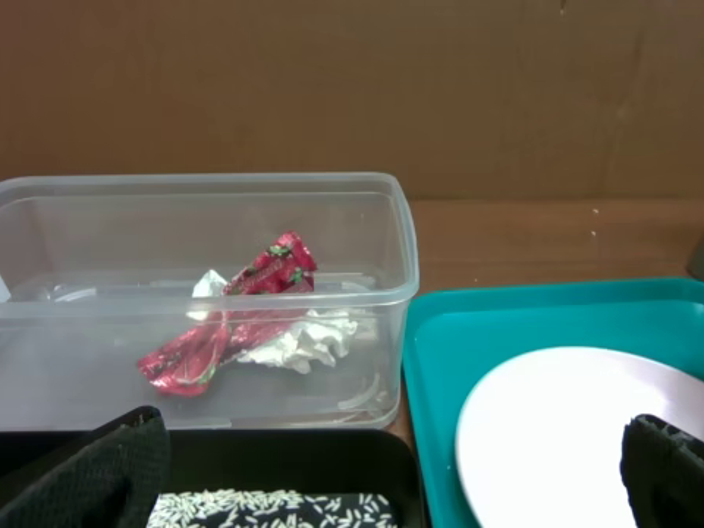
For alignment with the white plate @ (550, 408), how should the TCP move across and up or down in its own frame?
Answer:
9.7 centimeters right, then 14.2 centimeters down
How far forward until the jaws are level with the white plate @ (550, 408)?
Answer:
16.0 centimeters
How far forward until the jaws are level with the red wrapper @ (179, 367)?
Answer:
14.6 centimeters
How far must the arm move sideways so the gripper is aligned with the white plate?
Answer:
9.7 centimeters right
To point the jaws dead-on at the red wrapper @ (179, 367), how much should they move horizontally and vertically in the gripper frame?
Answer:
12.4 centimeters left, then 9.9 centimeters down
